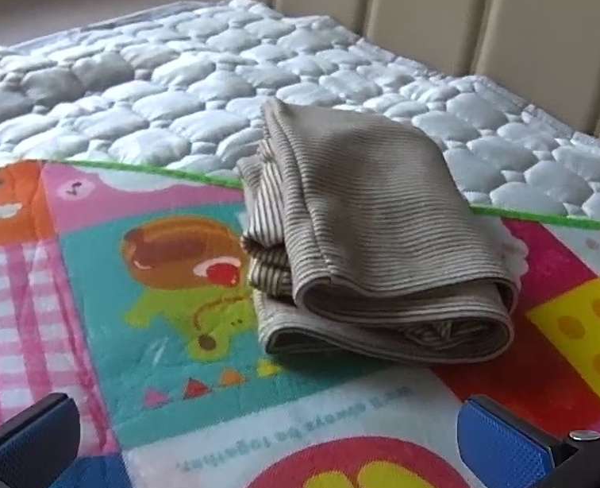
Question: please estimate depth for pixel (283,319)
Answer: Somewhere near 34.8cm.

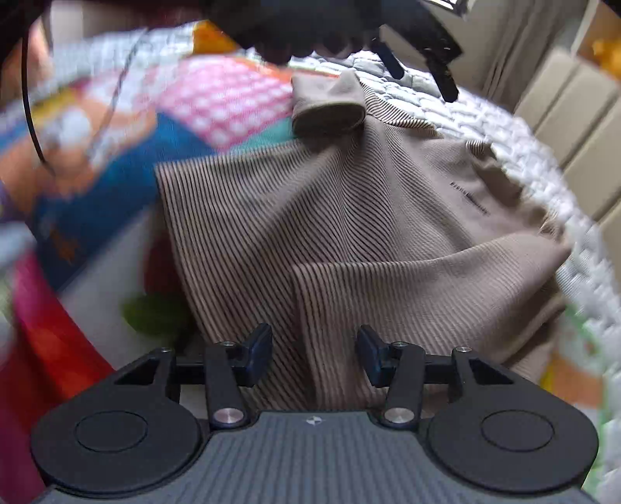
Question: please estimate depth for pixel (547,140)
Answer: Somewhere near 51.2cm.

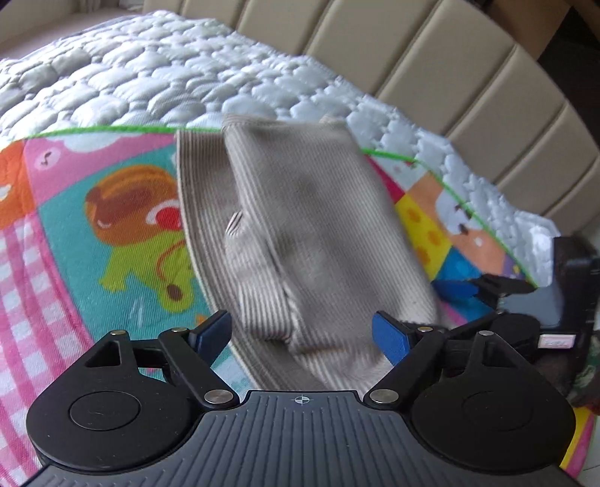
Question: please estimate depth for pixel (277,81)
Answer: Somewhere near 42.3cm.

